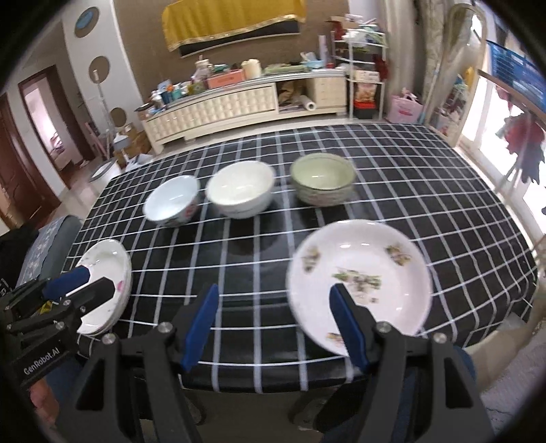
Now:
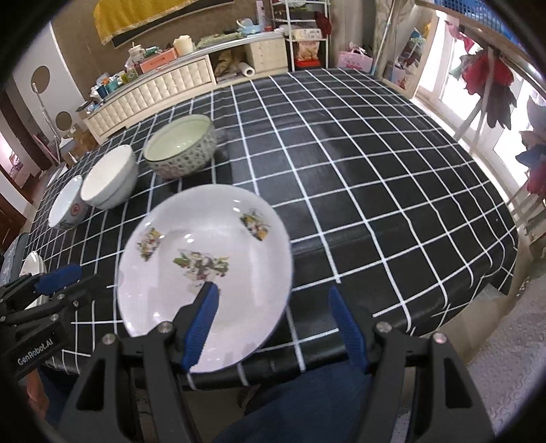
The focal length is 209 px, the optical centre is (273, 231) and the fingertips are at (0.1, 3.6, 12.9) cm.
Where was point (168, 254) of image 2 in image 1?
[327, 270]
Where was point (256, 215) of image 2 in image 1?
[399, 247]
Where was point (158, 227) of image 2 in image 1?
[320, 247]
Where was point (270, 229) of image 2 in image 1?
[411, 258]
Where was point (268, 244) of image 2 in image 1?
[409, 269]
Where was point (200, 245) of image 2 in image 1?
[356, 265]
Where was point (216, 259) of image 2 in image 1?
[370, 276]
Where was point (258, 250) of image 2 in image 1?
[400, 274]
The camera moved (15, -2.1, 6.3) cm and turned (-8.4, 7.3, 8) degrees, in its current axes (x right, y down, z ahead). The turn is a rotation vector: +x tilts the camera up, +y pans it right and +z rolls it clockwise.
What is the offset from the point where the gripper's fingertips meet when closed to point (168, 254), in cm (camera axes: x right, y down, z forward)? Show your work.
Same point in image 1: (327, 270)
Lens distortion: too large to triangulate
Depth by eye ~ 20.1 cm
Right of the camera ~ -11.1 cm
Down from the camera ~ 2.4 cm
From the fingertips = (right, down, depth) - fingertips = (-11.1, 2.4, 20.1) - (0.1, 3.6, 12.9) = (-11.2, -1.2, 7.2) cm
Between the fingers? no
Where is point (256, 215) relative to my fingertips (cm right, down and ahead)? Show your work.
Same point in image 1: (399, 247)
Lens distortion: too large to triangulate
Depth by eye ~ 19.2 cm
Right of the camera = (x - centre x) * depth / focal length = (256 - 273) * 19.2 / 209 = -1.6 cm
Down from the camera = (y - centre y) * depth / focal length = (215 - 231) * 19.2 / 209 = -1.5 cm
From the fingertips = (right, down, depth) - fingertips = (-1.6, -1.5, 19.2) - (0.1, 3.6, 12.9) = (-1.7, -5.1, 6.3) cm
Between the fingers? no
